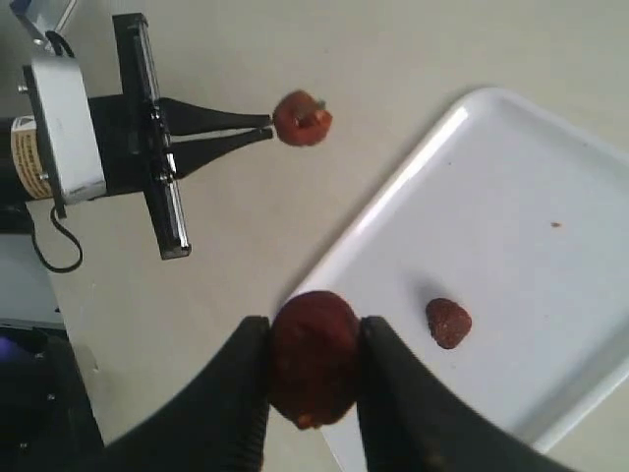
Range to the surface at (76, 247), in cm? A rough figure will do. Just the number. 71
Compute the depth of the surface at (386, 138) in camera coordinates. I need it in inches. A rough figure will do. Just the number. 16
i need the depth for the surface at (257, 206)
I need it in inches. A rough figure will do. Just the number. 19
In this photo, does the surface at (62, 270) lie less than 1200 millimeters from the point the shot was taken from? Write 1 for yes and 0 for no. 1
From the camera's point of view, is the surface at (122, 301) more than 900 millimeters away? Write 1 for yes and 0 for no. 0
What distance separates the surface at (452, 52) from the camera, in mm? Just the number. 390
